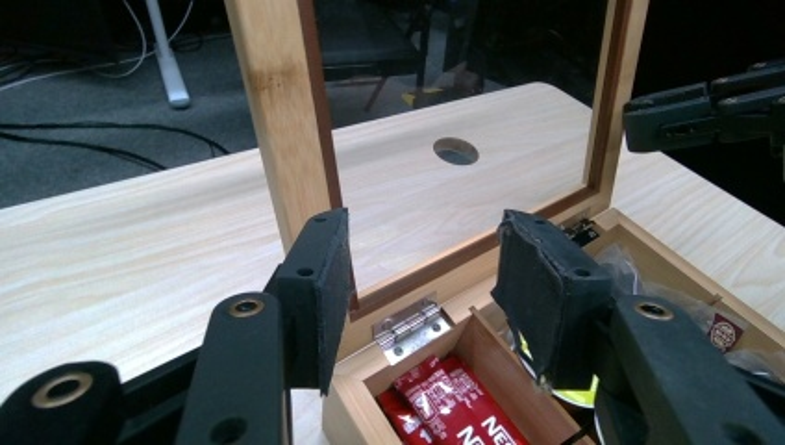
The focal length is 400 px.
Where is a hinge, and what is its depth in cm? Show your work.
Pixel: (417, 325)
Edge pixels: (400, 312), (421, 347)
Apparent size = sqrt((421 - 400)**2 + (347 - 312)**2) = 41 px
Physical size ~ 1.9 cm
Depth = focal length * physical size / apparent size = 400 * 1.9 / 41 = 18.5 cm
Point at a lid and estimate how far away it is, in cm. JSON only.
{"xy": [426, 169], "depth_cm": 18.6}
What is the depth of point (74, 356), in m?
0.231
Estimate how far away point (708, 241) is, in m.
0.386
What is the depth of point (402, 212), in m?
0.183
